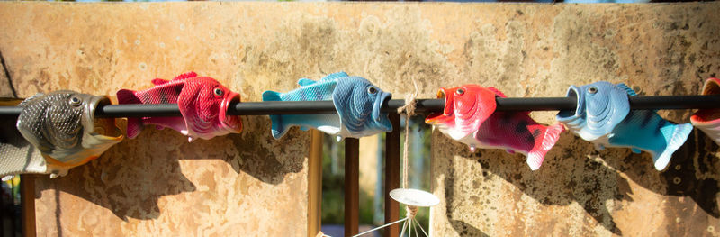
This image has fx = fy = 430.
Actual length of the metal disc, please.
Answer:
about 0.090 metres
What is the depth value of the metal disc?
Answer:
about 0.768 metres
